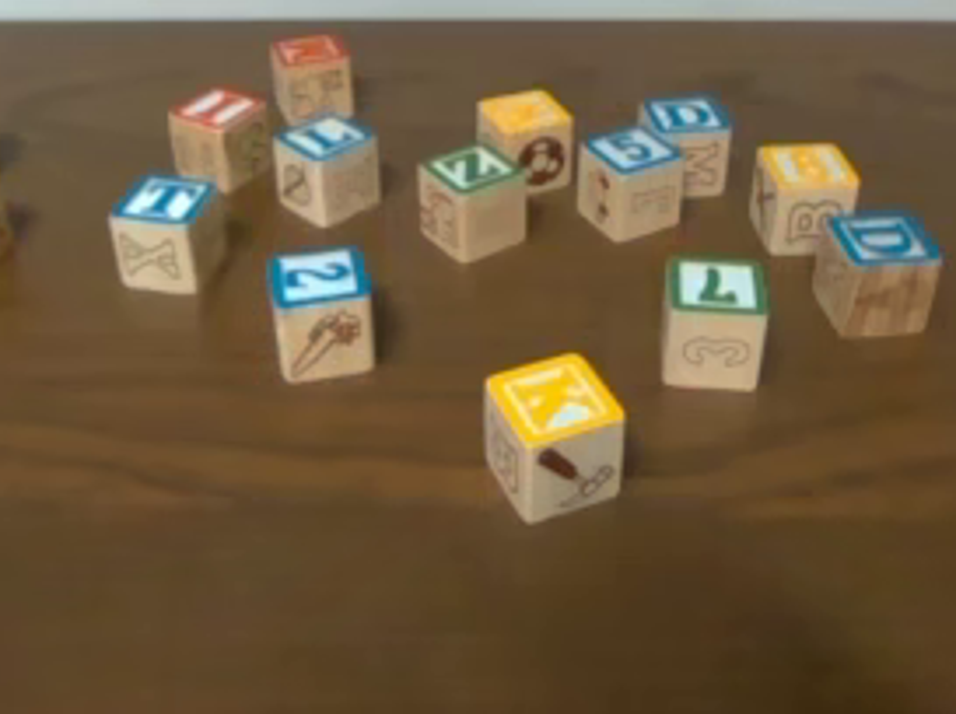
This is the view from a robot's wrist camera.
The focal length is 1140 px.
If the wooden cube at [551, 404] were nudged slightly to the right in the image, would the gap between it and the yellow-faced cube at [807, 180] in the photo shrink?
yes
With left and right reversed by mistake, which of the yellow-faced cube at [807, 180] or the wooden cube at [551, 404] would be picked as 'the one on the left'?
the yellow-faced cube
